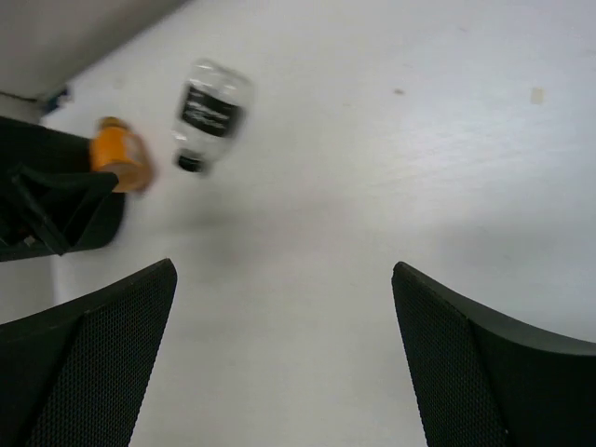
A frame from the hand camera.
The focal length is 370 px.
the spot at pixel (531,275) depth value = 29.7cm
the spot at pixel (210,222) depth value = 48.6cm
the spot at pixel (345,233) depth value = 38.4cm
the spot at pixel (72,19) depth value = 55.8cm
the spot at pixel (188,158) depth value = 46.3cm
